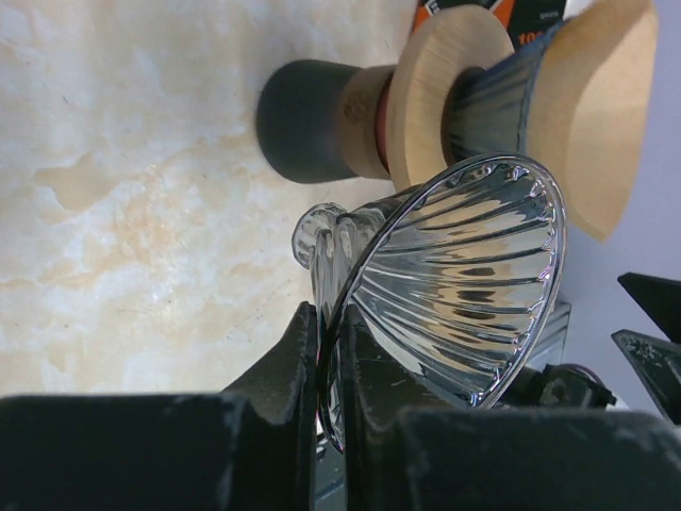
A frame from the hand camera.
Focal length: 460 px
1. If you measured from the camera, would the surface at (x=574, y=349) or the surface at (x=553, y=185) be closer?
surface at (x=553, y=185)
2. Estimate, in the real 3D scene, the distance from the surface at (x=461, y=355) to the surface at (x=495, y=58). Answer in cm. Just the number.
17.1
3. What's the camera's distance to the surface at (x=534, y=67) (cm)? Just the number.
18.9
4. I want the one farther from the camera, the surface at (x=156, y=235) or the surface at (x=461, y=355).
surface at (x=156, y=235)
